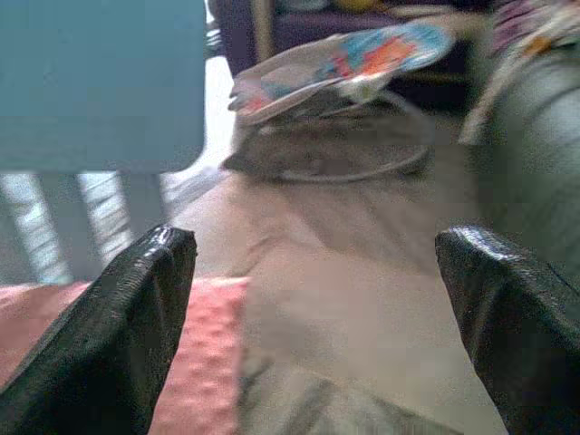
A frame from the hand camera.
Say the depth of the pillow at (195, 362). Answer in centimetres.
30.1 cm
Say the depth of pixel (299, 185). Answer in centimetres.
102.5 cm
Say the depth of pixel (265, 368). Answer in centimetres.
65.7 cm
